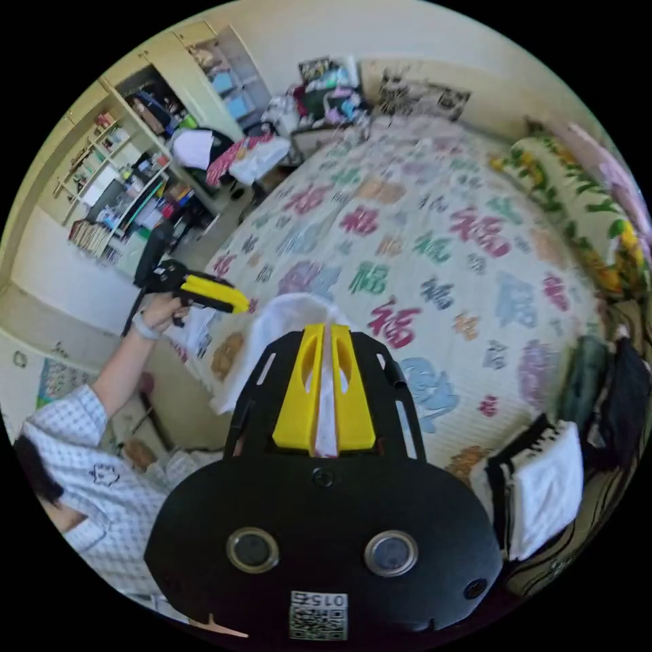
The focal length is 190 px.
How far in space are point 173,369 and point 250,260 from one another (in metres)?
1.45

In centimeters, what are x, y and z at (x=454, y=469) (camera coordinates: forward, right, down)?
(30.1, 28.4, 31.0)

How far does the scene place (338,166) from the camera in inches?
30.74

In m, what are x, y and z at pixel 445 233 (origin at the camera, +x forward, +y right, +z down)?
(0.485, 0.370, -0.304)

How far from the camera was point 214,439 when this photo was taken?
106.6 cm

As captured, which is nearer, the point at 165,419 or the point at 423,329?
the point at 423,329

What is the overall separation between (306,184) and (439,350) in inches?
36.93

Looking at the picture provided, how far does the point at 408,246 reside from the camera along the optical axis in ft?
1.66

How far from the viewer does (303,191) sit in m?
0.76

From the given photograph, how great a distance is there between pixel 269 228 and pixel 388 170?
614 millimetres

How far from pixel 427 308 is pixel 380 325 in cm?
12.7

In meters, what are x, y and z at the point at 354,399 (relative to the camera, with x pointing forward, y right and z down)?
(0.072, 0.011, 0.027)

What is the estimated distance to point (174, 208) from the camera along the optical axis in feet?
5.25

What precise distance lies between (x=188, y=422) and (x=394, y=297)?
166.3cm

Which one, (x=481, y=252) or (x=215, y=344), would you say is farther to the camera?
(x=215, y=344)

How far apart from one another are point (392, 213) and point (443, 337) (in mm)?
455

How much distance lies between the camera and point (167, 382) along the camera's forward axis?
136.7 cm

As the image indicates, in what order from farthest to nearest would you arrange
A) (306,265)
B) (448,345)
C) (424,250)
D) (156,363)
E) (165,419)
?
(156,363) → (165,419) → (306,265) → (424,250) → (448,345)

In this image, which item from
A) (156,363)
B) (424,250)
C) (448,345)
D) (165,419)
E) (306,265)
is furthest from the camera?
(156,363)

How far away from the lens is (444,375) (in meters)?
0.38

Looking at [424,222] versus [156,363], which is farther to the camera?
[156,363]

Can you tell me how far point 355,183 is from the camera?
681mm

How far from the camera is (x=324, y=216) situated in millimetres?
646
